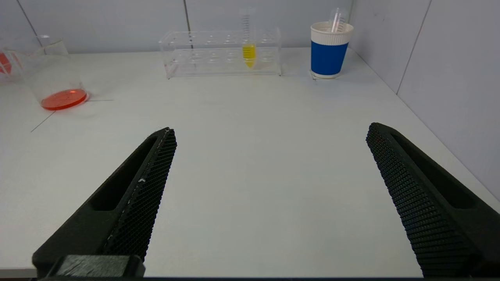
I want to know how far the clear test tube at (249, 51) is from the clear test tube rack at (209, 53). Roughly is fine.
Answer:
Roughly 162 mm.
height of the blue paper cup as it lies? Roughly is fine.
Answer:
It stands 88 mm high.
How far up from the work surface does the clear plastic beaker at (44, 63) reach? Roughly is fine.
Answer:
It's 100 mm tall.
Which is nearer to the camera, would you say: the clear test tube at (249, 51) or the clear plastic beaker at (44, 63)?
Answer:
the clear plastic beaker
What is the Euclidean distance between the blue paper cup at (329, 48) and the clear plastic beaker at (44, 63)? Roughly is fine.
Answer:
They're about 467 mm apart.
